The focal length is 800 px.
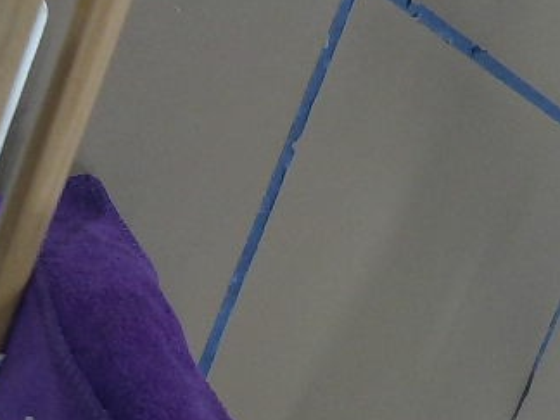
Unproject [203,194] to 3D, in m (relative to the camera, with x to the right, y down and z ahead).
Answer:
(-0.041, -0.008, 0.424)

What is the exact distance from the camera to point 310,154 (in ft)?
1.545

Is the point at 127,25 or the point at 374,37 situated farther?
the point at 374,37

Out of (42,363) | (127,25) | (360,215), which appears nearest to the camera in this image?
(42,363)

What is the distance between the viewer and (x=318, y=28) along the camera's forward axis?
44.6cm

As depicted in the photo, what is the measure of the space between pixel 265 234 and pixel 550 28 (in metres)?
0.283

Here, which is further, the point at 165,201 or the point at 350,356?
the point at 350,356

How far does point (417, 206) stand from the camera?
1.824 feet

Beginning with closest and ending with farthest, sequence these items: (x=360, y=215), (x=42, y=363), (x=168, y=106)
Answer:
(x=42, y=363) → (x=168, y=106) → (x=360, y=215)

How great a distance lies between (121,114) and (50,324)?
0.163 m

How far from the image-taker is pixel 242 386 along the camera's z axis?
48.9 centimetres

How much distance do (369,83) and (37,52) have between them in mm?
218

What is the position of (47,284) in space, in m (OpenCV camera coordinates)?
(-0.073, 0.024, 0.248)

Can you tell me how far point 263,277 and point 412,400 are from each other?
0.701 feet

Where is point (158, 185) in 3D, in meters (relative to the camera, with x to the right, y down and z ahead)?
(-0.062, -0.012, 0.402)

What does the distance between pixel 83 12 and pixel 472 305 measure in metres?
0.476

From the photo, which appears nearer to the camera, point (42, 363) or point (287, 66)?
point (42, 363)

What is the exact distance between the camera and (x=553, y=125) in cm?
64.3

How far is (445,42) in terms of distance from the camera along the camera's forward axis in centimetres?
52.4

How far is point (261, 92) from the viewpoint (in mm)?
432

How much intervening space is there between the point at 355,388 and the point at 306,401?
0.048 meters

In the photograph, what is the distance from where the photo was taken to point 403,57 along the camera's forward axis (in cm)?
50.2

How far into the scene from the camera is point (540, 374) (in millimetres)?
755
